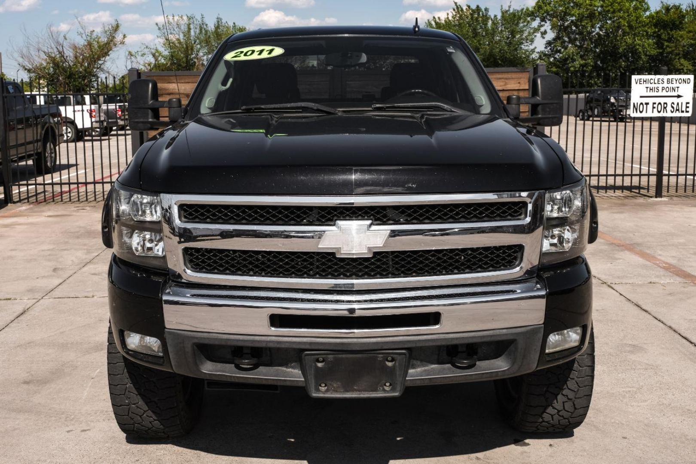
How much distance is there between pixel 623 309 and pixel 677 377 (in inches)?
54.5

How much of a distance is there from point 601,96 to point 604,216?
2667 millimetres

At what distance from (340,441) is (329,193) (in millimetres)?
1353

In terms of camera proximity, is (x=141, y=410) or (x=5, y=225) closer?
(x=141, y=410)

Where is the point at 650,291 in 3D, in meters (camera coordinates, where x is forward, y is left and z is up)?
(6.37, -2.38, -0.47)

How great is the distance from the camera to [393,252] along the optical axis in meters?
2.99

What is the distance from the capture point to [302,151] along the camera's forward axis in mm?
3119

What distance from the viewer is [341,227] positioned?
115 inches

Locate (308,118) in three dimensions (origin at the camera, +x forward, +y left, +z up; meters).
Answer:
(3.81, 0.19, 0.54)

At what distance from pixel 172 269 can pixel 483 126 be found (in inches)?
60.6

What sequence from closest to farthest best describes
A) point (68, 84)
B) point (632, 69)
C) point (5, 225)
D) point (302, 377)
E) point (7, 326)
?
point (302, 377) < point (7, 326) < point (5, 225) < point (68, 84) < point (632, 69)

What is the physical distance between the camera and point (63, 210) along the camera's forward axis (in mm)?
10953

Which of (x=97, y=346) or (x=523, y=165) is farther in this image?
(x=97, y=346)

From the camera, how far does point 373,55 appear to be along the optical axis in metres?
4.67

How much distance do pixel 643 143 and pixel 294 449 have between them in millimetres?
22292

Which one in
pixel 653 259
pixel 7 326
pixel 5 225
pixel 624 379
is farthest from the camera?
pixel 5 225

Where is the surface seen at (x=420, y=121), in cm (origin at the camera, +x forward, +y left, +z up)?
(369, -33, 50)

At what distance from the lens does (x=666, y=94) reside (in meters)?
11.5

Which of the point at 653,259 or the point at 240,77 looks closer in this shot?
the point at 240,77

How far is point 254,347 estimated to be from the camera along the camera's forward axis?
3.09m

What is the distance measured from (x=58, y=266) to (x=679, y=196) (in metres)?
8.78

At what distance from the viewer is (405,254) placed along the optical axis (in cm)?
300

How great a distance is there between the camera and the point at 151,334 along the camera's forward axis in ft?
10.1
